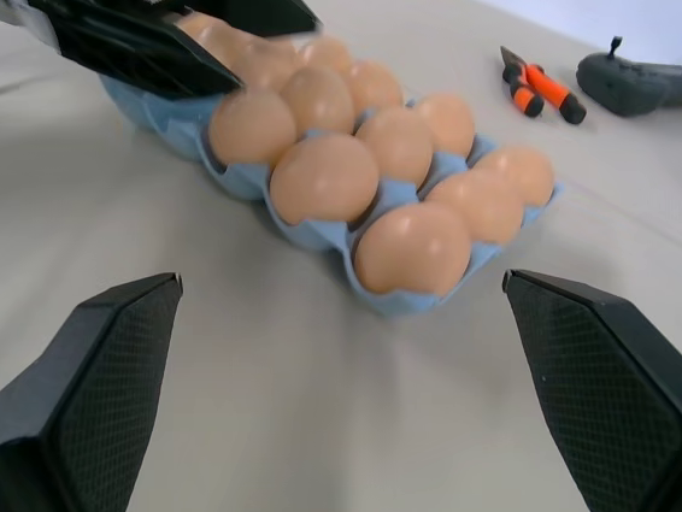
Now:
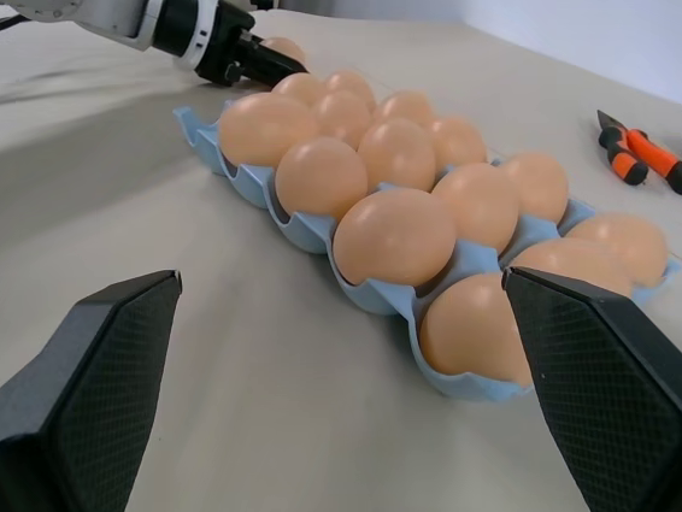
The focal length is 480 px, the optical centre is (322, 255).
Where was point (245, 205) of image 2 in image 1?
[178, 158]
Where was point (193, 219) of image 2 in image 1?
[129, 176]
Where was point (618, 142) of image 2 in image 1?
[519, 77]
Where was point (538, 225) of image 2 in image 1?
[449, 161]
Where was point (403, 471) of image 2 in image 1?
[349, 378]
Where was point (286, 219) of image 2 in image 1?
[222, 169]
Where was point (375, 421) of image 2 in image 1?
[322, 340]
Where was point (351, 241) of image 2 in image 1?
[287, 187]
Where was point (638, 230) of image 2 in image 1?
[530, 159]
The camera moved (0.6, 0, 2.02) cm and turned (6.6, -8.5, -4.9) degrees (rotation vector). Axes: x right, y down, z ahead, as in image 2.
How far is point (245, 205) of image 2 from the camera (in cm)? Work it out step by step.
In image 1: (178, 158)
Lens distortion: small
Without the rotation = (178, 158) rotated by (-6.6, 8.5, 4.9) degrees = (261, 208)
Disparity in x = 261 - 245 = 16 px
Pixels from centre = 261 - 322 = -61 px
Depth = (focal length * move right - pixels from centre * move ahead) / disparity = (480 * 0.6 - (-61) * 2.02) / 16 = (288 - (-123.22)) / 16 = 411.22 / 16 = 25.7 cm
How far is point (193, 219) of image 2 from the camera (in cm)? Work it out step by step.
In image 1: (129, 176)
Lens distortion: small
Without the rotation = (129, 176) rotated by (-6.6, 8.5, 4.9) degrees = (214, 222)
Disparity in x = 214 - 193 = 21 px
Pixels from centre = 214 - 322 = -108 px
Depth = (focal length * move right - pixels from centre * move ahead) / disparity = (480 * 0.6 - (-108) * 2.02) / 21 = (288 - (-218.16)) / 21 = 506.16 / 21 = 24.1 cm
